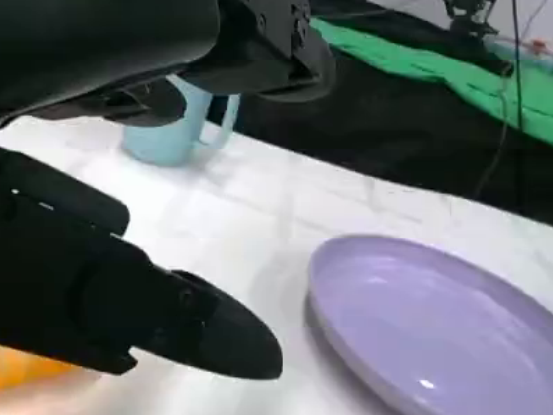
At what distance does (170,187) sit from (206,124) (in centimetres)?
18.0

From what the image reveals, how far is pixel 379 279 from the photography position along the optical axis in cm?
41.5

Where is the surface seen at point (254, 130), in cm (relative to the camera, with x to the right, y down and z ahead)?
(-3.6, -12.3, 87.2)

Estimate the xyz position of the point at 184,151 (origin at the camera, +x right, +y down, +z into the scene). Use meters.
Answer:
(-0.084, -0.052, 0.495)

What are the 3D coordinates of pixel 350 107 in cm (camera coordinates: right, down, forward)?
(11.2, -15.5, 85.8)

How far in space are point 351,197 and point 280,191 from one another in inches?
3.43

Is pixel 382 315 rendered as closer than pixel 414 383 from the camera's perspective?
No

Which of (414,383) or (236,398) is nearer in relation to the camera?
(236,398)

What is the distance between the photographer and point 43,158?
435mm

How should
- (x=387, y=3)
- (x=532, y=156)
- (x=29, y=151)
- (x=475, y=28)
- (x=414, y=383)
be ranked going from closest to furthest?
(x=414, y=383)
(x=29, y=151)
(x=532, y=156)
(x=475, y=28)
(x=387, y=3)

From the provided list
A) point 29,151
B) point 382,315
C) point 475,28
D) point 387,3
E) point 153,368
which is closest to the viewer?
point 153,368

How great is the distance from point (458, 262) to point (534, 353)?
8.3 cm

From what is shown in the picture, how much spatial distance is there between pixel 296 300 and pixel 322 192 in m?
0.20

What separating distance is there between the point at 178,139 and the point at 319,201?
149 mm

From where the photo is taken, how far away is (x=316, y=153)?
0.88 meters

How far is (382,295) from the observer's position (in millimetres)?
401

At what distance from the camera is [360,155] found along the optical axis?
0.88 meters

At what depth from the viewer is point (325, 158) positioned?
34.77 inches

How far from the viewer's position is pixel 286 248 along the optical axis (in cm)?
43.0

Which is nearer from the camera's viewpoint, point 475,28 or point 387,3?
point 475,28

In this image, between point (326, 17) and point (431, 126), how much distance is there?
1.057 ft

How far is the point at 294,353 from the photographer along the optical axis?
1.053ft

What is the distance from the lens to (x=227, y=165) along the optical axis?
54.4 centimetres
